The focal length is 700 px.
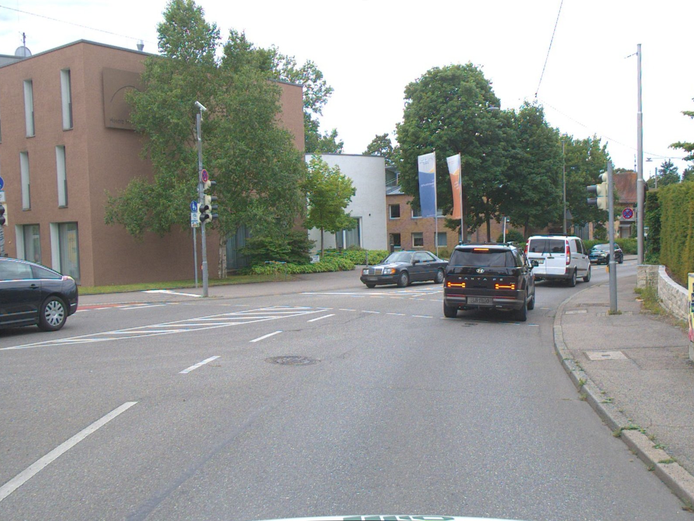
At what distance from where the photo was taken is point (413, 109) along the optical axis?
4909 centimetres

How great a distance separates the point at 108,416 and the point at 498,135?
46575 mm

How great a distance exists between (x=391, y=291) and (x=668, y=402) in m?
17.8

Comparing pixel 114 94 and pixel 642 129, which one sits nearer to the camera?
pixel 642 129

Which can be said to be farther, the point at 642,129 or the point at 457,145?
the point at 457,145

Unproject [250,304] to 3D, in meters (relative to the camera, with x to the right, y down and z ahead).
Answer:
(-2.78, 1.19, 20.16)

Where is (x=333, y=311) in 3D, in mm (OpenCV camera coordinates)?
(-329, 1202, 17208)

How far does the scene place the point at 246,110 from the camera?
28841 millimetres

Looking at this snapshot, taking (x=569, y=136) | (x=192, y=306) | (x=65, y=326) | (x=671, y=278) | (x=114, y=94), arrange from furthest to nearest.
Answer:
(x=569, y=136), (x=114, y=94), (x=192, y=306), (x=671, y=278), (x=65, y=326)

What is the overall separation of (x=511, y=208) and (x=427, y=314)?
37.1 metres

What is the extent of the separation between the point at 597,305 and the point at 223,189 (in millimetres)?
16140

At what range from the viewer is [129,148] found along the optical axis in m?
31.6

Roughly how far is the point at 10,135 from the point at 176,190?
10.3 meters

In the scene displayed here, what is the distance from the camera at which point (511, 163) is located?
5093 cm

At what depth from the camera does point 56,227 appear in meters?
32.3

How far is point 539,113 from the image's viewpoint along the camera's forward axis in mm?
53239

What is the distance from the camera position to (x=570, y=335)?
12.6 meters

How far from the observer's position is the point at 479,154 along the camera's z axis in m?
50.3

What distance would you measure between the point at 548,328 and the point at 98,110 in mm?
22921

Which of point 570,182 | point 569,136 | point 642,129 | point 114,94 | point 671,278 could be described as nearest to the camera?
point 671,278

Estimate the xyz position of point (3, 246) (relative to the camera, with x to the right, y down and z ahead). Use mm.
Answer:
(-16921, -642, 34871)

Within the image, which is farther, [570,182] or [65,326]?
[570,182]

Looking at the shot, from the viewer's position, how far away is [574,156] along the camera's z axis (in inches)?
2477
